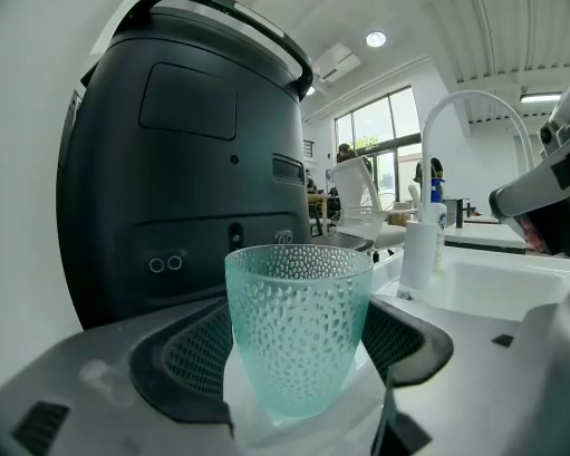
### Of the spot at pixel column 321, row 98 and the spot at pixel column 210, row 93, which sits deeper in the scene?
The spot at pixel column 321, row 98.

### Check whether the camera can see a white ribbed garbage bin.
No.

